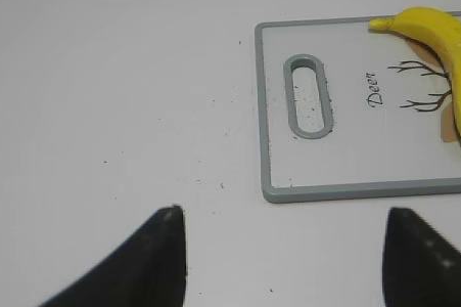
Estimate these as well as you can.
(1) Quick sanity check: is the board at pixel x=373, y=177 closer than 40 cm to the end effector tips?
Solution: Yes
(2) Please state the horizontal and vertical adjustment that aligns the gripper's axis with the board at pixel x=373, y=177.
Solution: Right: 8.0 cm / down: 12.9 cm
